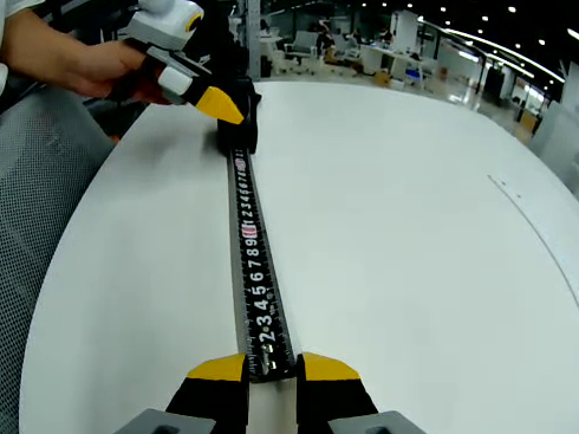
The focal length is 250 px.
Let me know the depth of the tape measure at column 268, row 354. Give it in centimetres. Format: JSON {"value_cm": 11.0}
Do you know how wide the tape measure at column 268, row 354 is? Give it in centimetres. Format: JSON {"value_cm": 2.5}
